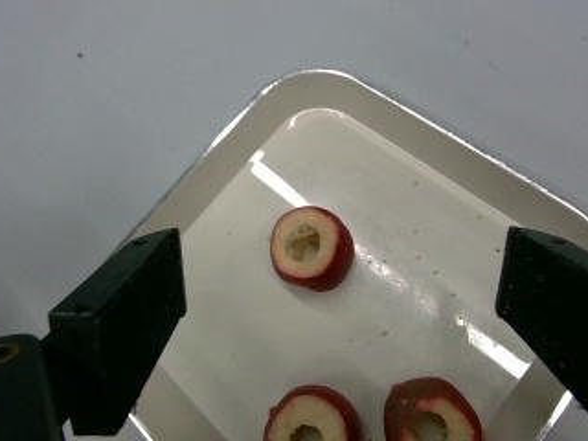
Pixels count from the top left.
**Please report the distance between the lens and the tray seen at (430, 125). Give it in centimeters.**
approx. 15cm

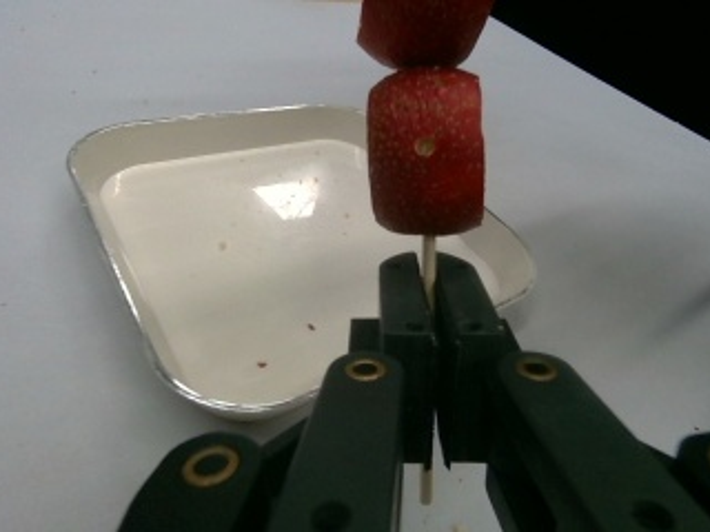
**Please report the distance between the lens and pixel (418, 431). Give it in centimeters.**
approx. 8cm

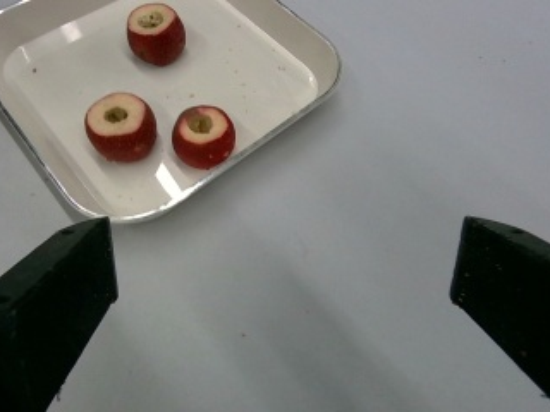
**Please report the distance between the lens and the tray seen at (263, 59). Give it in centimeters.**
approx. 21cm

